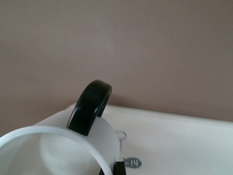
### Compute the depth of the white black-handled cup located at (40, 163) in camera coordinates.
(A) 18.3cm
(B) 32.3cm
A

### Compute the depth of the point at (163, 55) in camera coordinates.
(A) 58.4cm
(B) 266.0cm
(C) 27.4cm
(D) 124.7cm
C

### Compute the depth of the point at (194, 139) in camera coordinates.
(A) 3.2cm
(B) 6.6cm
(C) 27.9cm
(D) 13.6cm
C

